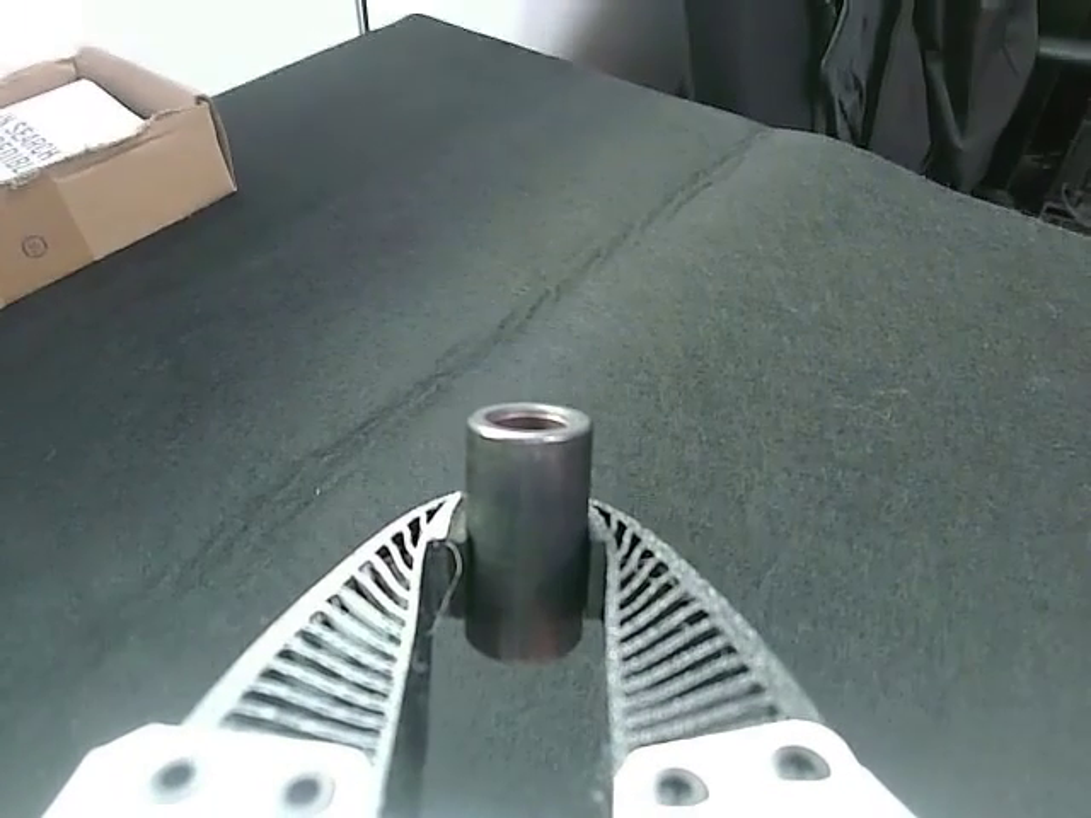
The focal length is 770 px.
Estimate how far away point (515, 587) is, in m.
0.12
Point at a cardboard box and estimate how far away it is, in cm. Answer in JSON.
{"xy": [70, 212], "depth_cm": 35.0}
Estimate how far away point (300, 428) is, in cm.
29.6
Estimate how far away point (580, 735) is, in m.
0.21
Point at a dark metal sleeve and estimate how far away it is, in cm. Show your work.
Position in the image: (529, 450)
Edge pixels: (522, 660), (529, 405)
Apparent size = √((529 − 522)² + (660 − 405)²) = 255 px
True size ≈ 4.1 cm
Distance = focal length × true size / apparent size = 770 × 4.1 / 255 = 12.4 cm
